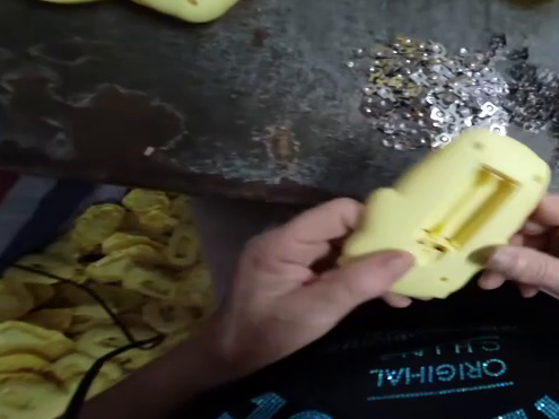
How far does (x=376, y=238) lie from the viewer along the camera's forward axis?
172 mm

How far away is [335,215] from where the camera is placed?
0.607 ft

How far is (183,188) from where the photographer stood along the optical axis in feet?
0.97

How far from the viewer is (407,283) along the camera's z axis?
0.18 meters

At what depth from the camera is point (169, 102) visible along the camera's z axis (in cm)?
30.5

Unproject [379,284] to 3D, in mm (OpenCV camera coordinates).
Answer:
(38, 44, 168)

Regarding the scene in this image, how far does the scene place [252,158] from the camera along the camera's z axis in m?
0.28

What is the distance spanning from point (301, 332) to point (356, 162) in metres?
0.14

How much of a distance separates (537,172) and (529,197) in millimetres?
16

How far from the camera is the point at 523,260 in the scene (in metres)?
0.14

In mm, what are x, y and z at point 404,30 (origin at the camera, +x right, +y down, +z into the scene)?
(76, -166, 258)

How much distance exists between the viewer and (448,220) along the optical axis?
166 millimetres

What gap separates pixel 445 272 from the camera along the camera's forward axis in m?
0.17

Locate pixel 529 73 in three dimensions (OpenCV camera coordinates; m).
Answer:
(0.156, -0.133, 0.221)

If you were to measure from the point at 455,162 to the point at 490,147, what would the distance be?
18 mm

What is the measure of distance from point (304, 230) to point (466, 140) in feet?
0.30
